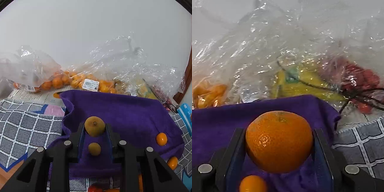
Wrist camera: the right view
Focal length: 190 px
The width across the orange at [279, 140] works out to 39 millimetres.
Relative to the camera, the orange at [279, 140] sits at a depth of 98 millimetres.
